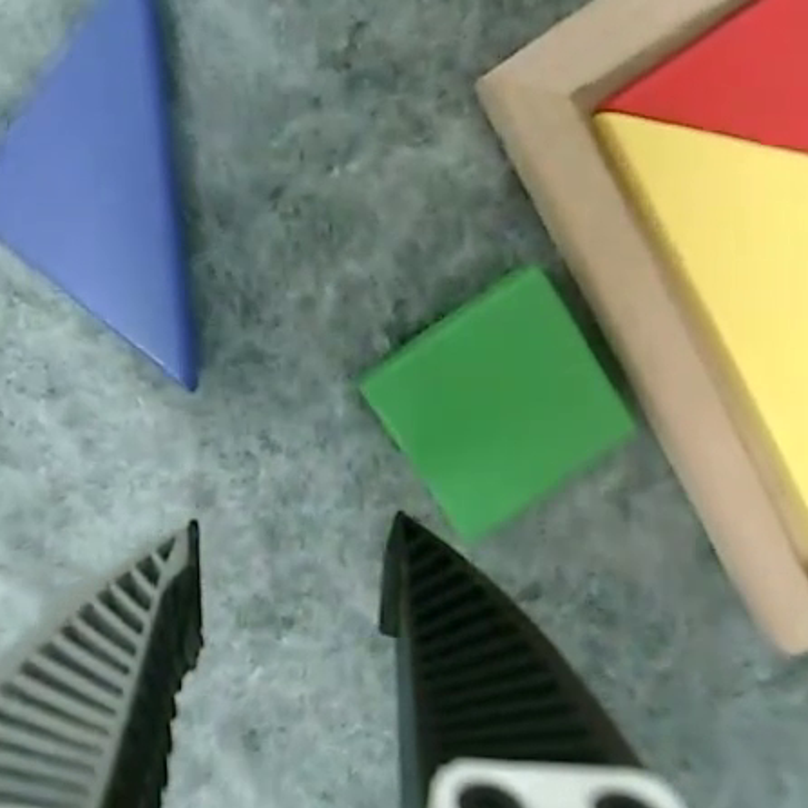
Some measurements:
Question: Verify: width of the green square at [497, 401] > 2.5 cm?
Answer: yep

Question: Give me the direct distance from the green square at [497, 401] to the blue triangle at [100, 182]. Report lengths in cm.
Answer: 7.5

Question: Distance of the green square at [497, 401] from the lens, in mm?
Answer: 140

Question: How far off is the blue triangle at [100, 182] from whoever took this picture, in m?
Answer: 0.130

